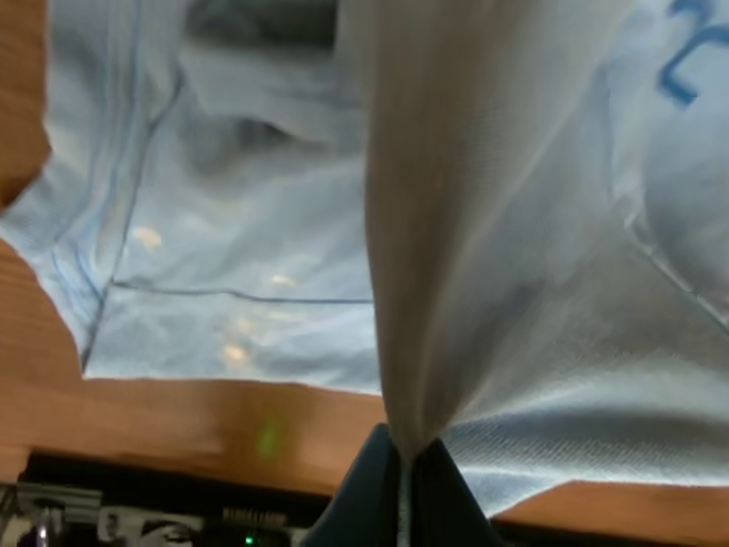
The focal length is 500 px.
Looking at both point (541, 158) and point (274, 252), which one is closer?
point (541, 158)

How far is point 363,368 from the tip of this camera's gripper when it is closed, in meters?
0.16

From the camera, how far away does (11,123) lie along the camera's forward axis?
17.7cm

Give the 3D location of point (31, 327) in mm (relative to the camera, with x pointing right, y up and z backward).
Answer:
(-161, -26, -253)

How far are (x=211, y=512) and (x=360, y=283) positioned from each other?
231mm

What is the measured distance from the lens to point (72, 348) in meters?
0.26

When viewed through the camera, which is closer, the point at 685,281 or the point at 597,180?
the point at 597,180

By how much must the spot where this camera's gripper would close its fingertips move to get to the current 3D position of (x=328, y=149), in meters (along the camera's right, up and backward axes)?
(-0.019, 0.077, -0.080)

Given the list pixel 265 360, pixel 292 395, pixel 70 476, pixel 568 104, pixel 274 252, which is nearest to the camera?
pixel 568 104

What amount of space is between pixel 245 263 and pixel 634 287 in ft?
0.57

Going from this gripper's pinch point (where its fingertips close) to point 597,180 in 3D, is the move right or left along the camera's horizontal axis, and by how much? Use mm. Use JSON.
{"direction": "right", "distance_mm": 84}

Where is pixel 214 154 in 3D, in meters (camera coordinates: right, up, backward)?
(-0.053, 0.042, -0.180)

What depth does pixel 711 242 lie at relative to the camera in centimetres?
20.5

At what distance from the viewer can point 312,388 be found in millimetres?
284

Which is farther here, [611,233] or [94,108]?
[611,233]

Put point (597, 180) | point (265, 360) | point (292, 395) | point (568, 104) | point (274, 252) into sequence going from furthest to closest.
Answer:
1. point (292, 395)
2. point (265, 360)
3. point (274, 252)
4. point (597, 180)
5. point (568, 104)

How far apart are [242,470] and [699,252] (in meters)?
0.32

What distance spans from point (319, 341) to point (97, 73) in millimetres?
139

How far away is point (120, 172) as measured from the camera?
0.619 feet

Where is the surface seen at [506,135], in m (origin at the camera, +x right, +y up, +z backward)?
(0.046, 0.045, -0.157)

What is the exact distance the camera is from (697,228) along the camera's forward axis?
7.91 inches

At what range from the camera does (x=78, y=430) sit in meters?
0.32

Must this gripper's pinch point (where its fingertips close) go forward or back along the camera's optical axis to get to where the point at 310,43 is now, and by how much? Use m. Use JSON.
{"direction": "forward", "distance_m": 0.056}

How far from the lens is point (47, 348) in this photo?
0.869ft

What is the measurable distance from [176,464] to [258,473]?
5.6 centimetres

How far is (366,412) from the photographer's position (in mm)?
299
